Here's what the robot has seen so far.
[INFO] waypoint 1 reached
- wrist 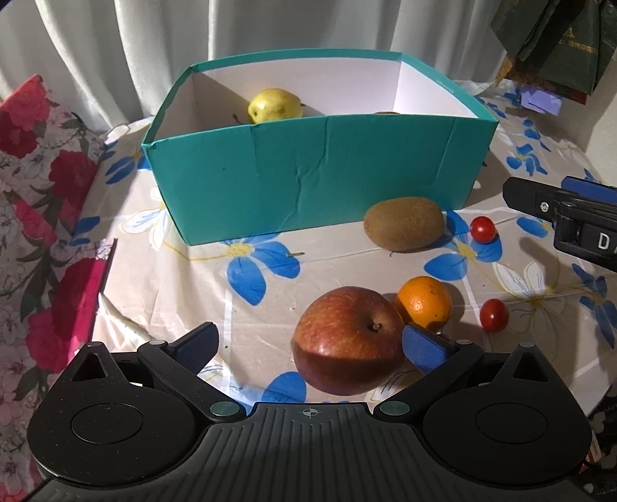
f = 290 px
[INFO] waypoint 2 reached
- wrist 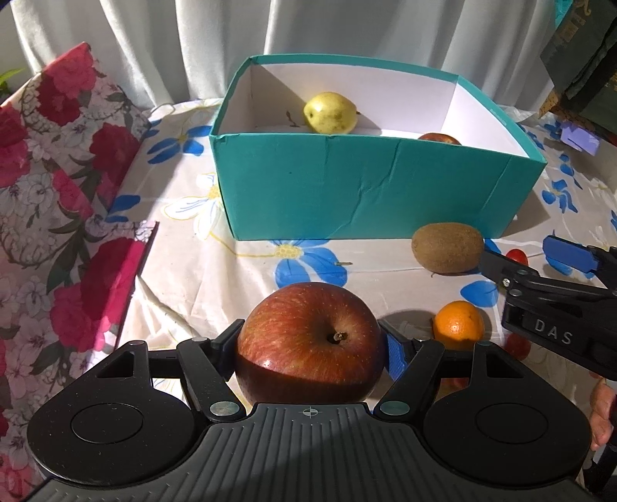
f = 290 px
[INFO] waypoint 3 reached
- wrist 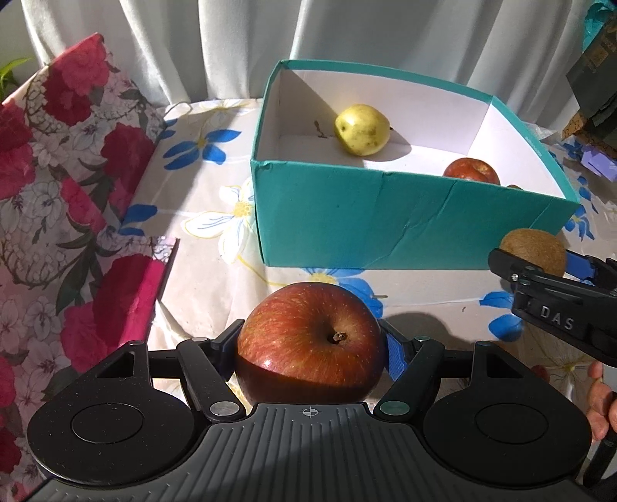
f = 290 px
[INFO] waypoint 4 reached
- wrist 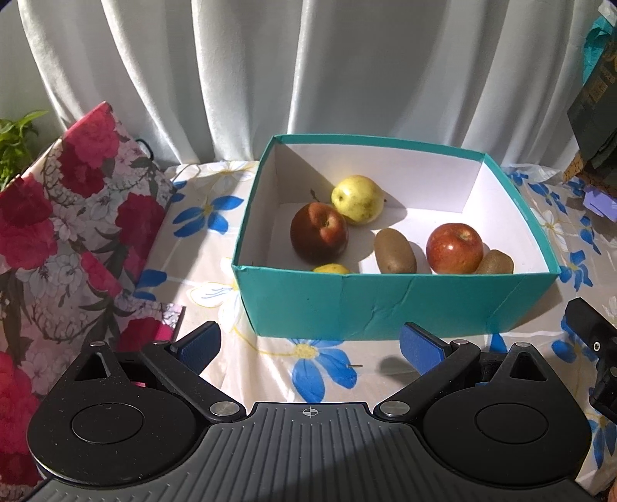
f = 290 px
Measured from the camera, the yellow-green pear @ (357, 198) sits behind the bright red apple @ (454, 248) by 0.053 meters.
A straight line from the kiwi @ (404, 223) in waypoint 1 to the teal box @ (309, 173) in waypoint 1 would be 0.084 meters long.
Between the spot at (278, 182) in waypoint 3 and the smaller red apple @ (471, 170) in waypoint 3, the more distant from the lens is the smaller red apple @ (471, 170) in waypoint 3.
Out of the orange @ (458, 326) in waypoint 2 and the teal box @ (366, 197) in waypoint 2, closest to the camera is the orange.
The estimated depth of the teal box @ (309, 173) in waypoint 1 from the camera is 0.206 meters.
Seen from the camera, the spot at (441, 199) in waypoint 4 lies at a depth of 0.381 meters.
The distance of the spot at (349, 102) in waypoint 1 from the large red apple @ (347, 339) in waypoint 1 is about 0.342 meters.
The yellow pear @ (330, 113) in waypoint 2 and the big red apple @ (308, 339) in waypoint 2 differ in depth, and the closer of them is the big red apple.
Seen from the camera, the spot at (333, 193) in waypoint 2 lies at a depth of 0.213 meters.
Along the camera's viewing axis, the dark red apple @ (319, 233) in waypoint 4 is 0.302 meters out.
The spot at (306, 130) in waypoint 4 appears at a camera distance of 0.440 meters.
